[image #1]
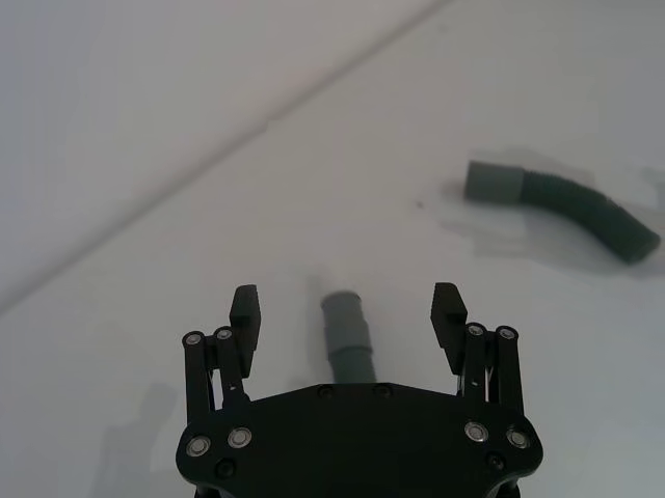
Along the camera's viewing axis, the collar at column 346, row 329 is 10.4 in out.
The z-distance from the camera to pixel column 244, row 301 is 6.2 in.
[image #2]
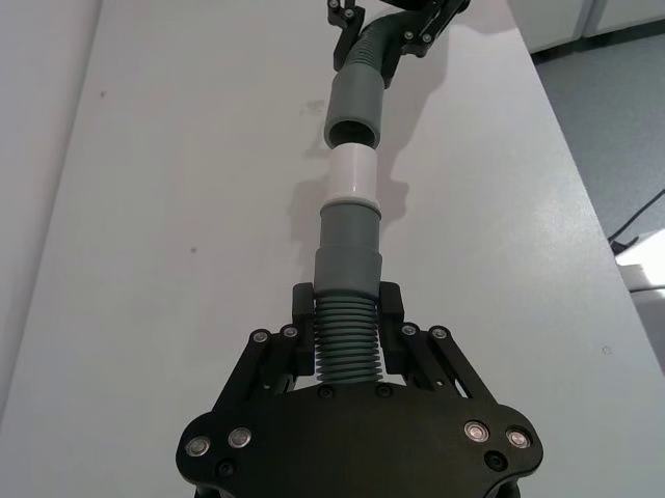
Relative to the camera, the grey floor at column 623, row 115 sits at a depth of 43.6 in.
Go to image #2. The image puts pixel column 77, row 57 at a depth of 17.2 in.
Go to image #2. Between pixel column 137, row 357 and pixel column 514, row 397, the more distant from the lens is pixel column 137, row 357.
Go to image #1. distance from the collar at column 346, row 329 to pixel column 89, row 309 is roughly 7.3 in
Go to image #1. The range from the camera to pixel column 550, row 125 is 14.7 in.
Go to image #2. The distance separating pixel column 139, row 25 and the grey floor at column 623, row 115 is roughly 47.7 in.
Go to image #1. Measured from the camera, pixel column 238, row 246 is 12.5 in away.
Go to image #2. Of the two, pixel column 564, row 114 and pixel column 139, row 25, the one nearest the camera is pixel column 139, row 25.
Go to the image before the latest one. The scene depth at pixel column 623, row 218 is 10.8 in.
